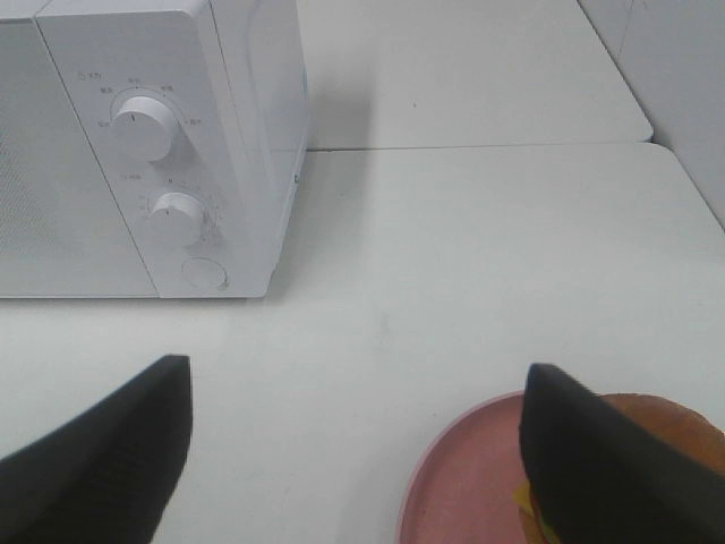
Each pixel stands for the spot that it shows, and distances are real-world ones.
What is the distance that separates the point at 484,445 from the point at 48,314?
15.09 inches

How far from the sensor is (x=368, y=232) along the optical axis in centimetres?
55.3

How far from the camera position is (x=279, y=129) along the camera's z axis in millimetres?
515

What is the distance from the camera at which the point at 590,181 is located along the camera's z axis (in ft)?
1.928

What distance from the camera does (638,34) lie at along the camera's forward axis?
702 millimetres

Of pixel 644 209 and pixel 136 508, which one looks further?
pixel 644 209

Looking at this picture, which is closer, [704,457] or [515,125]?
[704,457]

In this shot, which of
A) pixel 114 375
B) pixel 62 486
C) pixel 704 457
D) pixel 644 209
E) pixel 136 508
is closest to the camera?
pixel 62 486

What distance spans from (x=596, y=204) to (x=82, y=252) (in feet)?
1.532

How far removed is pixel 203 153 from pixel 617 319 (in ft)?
1.121

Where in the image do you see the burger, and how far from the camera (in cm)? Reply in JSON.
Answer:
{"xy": [680, 426], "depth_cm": 27.5}

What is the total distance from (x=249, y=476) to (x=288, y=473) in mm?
26

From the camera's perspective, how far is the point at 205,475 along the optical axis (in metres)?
0.383

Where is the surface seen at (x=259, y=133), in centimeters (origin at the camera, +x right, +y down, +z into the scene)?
(-8.2, -9.3, 45.0)

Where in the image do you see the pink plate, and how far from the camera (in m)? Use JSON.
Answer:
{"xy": [465, 489], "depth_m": 0.349}

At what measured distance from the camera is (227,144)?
376 millimetres

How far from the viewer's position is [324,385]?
0.428 metres

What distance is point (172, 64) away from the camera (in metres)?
0.338

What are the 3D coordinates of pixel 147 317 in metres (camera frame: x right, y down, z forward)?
(-0.185, 0.058, 0.490)
